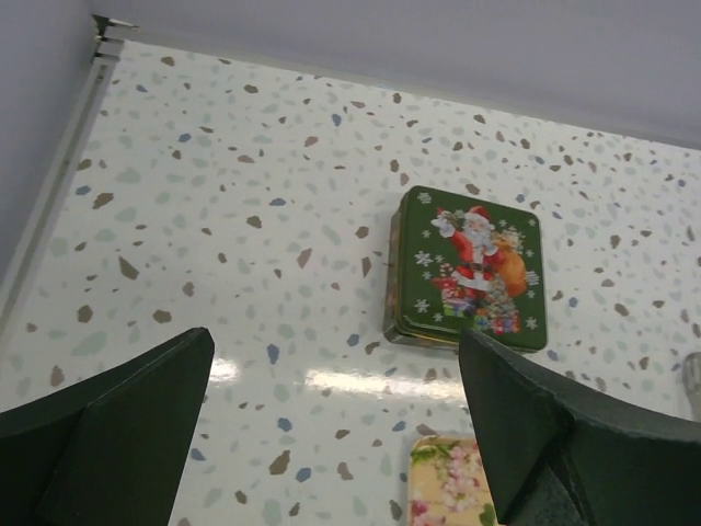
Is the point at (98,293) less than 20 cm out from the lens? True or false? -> false
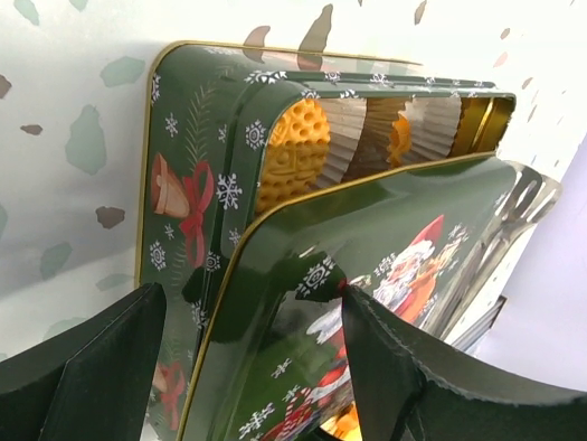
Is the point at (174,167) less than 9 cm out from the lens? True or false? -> false
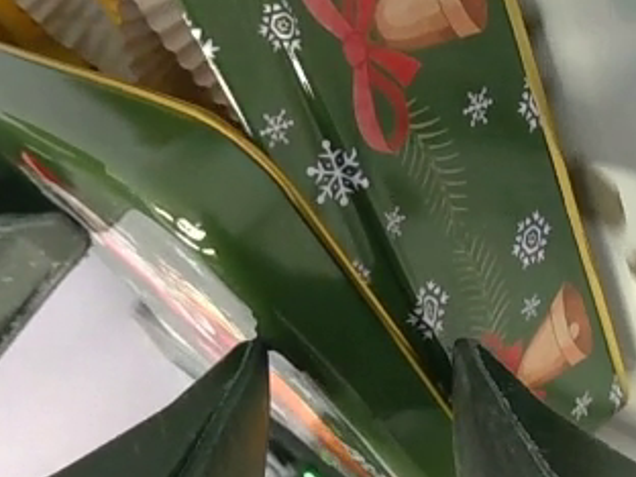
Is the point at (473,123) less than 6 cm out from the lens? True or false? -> false
